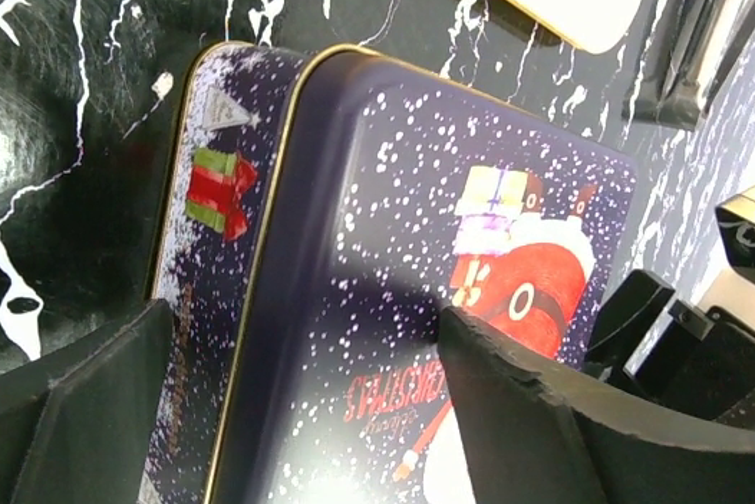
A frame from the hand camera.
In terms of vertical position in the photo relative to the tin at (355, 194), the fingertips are further down.
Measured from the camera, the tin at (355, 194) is 0.113 m away.
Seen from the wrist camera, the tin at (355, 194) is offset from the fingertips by 0.010 m to the right.
